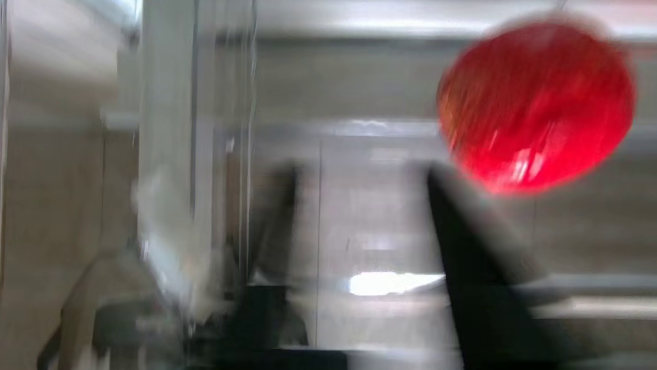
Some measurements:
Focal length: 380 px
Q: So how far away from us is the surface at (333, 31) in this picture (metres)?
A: 0.309 metres
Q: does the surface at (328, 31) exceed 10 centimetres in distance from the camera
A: yes
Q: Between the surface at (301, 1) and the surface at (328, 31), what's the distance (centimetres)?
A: 3.6 centimetres
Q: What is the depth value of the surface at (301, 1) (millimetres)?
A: 280 millimetres
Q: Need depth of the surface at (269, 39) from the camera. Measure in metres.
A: 0.303 metres
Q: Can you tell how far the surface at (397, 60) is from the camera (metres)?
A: 0.304 metres
